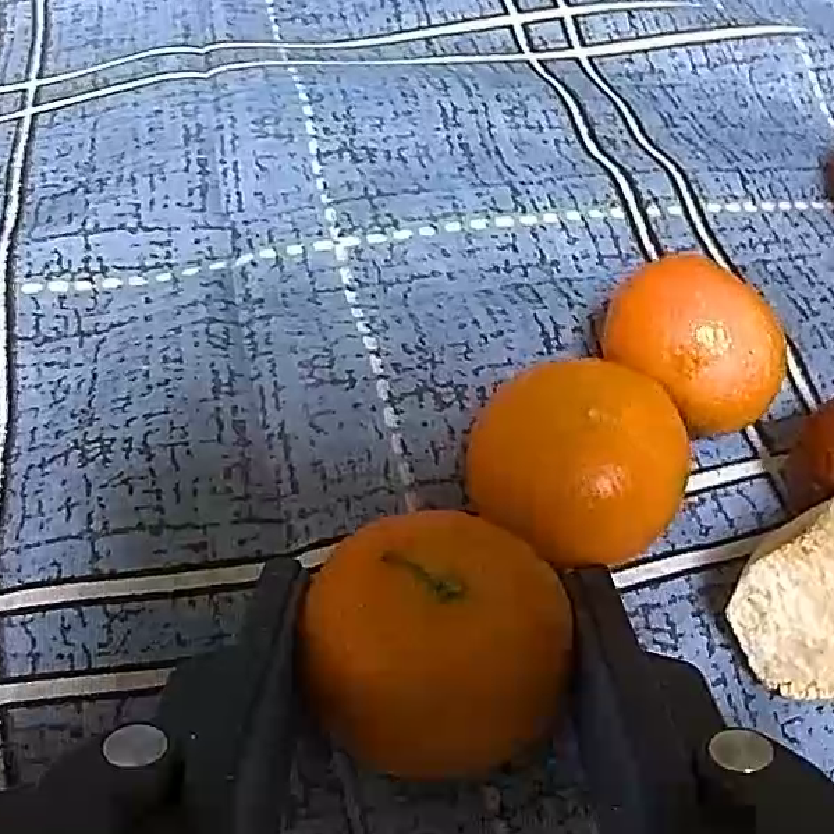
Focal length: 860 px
Grasp planning: width of the orange near (436, 643)? A rough figure will do.
=> About 33 millimetres
